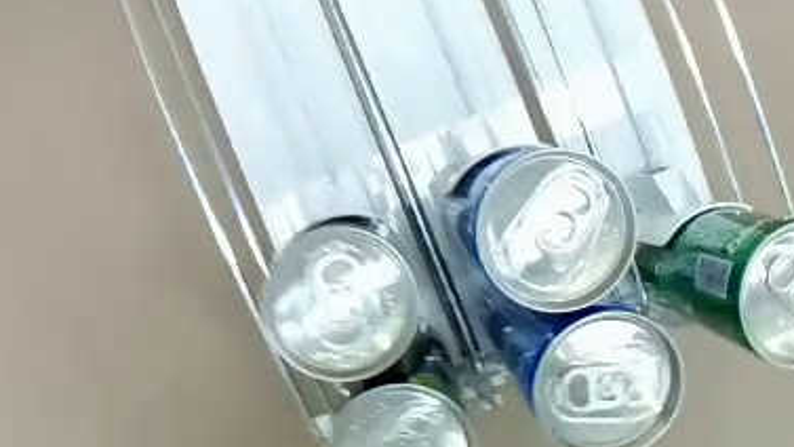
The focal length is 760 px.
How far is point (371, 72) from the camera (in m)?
0.35
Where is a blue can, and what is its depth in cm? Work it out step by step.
Position in the image: (544, 220)
Edge pixels: (541, 148), (541, 311)
Size in pixels = 311 - 148 = 163 px
True size ≈ 5.1 cm
Depth = focal length * true size / size in pixels = 760 * 5.1 / 163 = 23.8 cm
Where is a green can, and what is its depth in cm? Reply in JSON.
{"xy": [773, 283], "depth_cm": 24.7}
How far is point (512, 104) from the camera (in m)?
0.36
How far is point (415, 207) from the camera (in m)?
0.36
